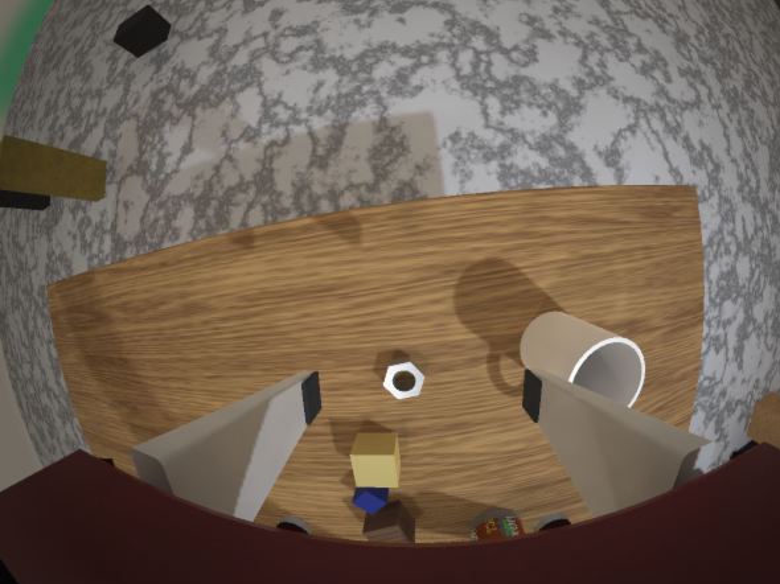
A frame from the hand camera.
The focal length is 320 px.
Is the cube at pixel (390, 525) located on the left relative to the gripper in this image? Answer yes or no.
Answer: Yes
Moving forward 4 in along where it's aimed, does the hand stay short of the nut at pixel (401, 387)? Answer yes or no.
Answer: Yes
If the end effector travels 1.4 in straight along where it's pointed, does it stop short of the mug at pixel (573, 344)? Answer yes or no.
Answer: Yes
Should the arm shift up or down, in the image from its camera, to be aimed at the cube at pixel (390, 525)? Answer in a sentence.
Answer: Judging by the wrist camera, the tool tip reaches alignment with the cube at pixel (390, 525) by moving down.
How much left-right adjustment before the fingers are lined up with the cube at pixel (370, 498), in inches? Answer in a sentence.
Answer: The lateral move that lines the hand up with the cube at pixel (370, 498) is 2.0 in to the left.
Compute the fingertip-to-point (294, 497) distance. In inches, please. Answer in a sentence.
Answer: Distance from the claw tips to point (294, 497) is estimated at 12.1 in.
